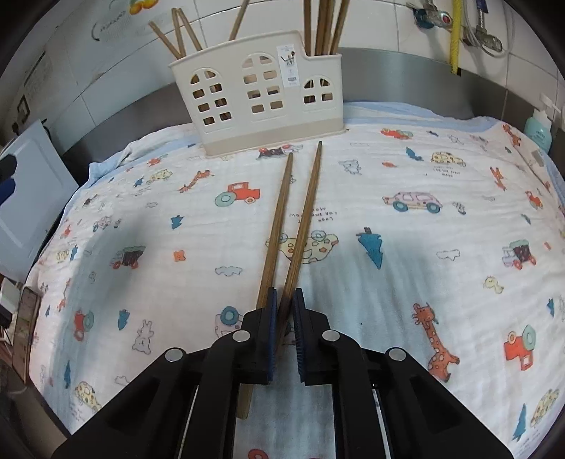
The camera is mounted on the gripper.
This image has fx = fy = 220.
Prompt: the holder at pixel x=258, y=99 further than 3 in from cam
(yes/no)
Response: Yes

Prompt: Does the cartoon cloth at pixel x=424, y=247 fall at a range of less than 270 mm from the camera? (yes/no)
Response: Yes

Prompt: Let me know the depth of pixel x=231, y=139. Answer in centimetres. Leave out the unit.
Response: 24.6

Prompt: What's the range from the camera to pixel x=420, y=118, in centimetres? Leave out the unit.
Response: 26.8

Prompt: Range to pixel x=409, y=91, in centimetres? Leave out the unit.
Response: 27.1

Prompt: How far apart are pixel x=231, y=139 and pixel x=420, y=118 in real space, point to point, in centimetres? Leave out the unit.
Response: 30.7

